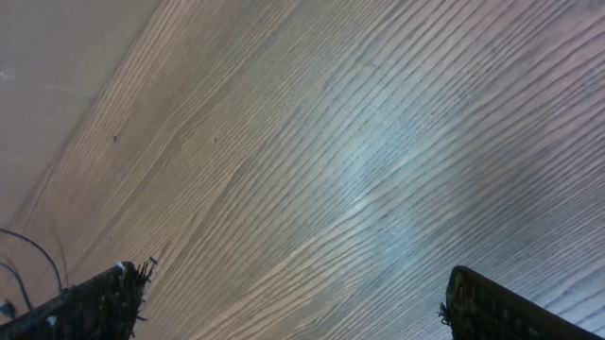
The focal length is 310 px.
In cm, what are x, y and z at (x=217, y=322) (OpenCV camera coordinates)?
(-10.6, 19.9, 39.4)

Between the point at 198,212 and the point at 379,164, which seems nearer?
the point at 379,164

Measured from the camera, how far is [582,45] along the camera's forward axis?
9.82 inches

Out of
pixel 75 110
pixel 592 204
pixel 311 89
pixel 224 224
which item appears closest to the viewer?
pixel 592 204

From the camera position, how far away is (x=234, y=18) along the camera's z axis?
373 mm

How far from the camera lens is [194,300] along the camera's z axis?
407mm

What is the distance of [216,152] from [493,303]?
35.4cm

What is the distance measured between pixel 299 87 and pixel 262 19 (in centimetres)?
9.6

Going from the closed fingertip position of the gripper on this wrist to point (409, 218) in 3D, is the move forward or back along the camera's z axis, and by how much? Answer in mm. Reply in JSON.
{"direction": "forward", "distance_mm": 208}

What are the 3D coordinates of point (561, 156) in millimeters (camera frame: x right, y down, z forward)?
(220, -10, 256)

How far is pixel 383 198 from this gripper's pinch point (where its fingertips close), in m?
0.23

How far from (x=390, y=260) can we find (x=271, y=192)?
15.0 cm

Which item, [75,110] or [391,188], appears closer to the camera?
[391,188]

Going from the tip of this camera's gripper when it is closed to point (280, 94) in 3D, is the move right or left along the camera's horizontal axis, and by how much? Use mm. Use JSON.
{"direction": "left", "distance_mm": 22}

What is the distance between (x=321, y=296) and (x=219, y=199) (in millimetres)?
169

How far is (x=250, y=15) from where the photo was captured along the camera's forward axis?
36.4 centimetres

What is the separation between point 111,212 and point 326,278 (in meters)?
0.35

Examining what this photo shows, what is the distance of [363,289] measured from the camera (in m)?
0.32

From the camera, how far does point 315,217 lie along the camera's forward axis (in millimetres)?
340

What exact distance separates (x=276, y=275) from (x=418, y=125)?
0.751 ft

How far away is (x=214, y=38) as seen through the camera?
1.264 feet

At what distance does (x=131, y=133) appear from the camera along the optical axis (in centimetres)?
44.3

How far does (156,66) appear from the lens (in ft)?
1.39

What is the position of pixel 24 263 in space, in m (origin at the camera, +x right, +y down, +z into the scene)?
(-0.503, 0.175, 0.554)

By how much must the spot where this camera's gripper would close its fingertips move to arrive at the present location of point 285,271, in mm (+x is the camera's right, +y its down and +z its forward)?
(-17, 85, 261)

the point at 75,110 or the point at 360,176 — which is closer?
the point at 360,176

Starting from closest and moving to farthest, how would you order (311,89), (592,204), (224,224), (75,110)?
(592,204) → (311,89) → (224,224) → (75,110)
